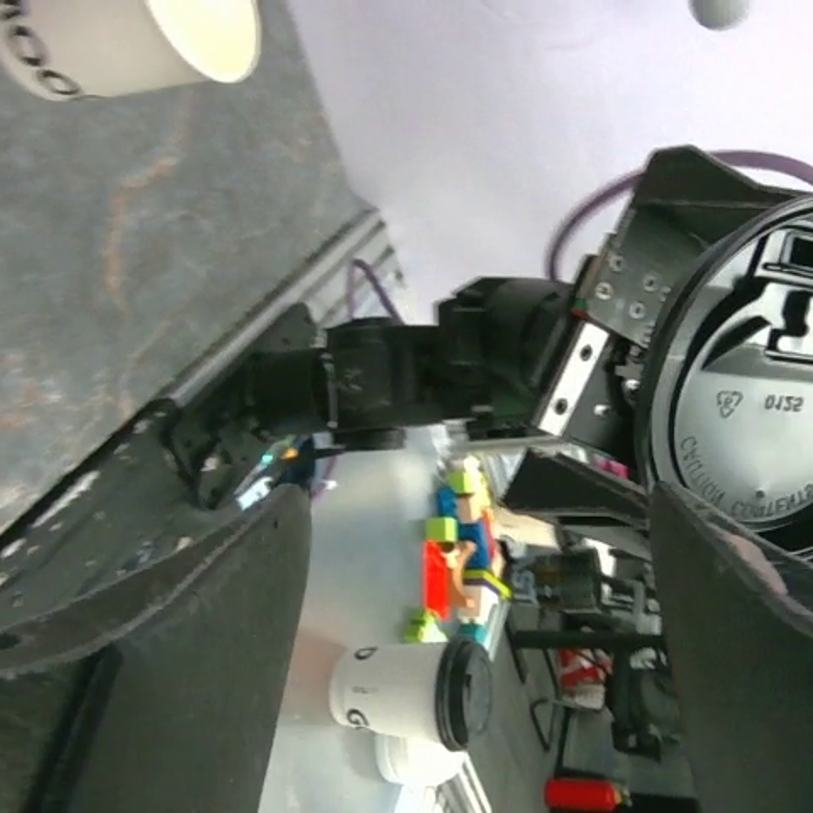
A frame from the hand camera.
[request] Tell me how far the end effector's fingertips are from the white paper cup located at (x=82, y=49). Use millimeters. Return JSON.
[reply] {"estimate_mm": 345}
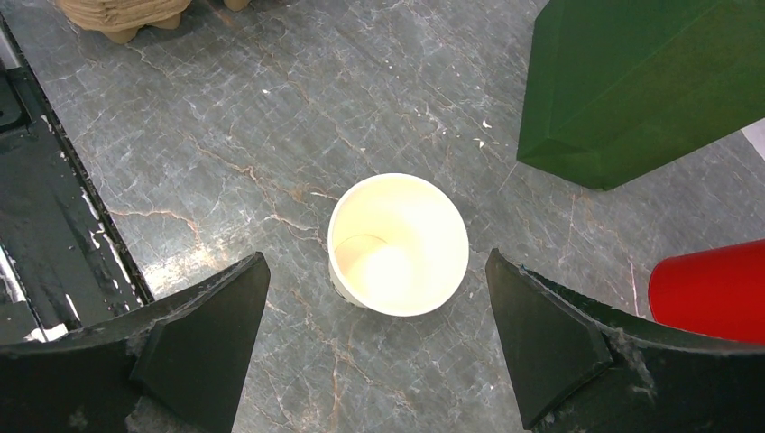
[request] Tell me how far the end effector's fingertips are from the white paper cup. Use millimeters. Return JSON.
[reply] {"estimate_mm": 176}
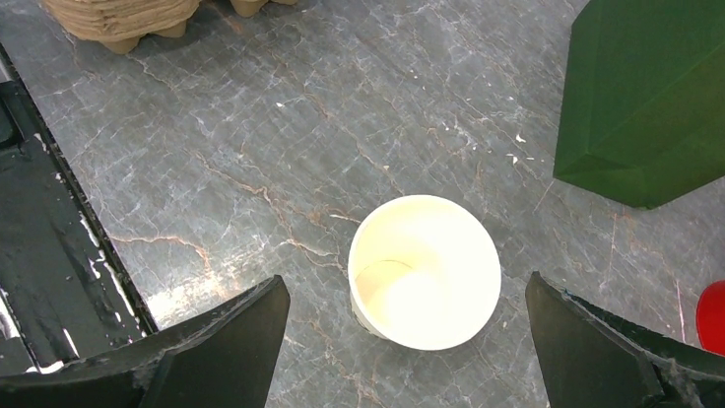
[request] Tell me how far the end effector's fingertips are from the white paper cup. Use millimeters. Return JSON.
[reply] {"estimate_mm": 166}
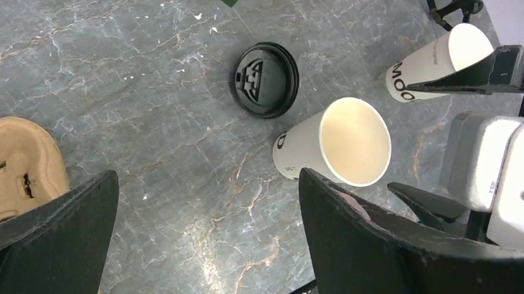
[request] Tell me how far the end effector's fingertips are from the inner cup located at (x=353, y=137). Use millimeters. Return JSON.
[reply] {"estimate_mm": 282}
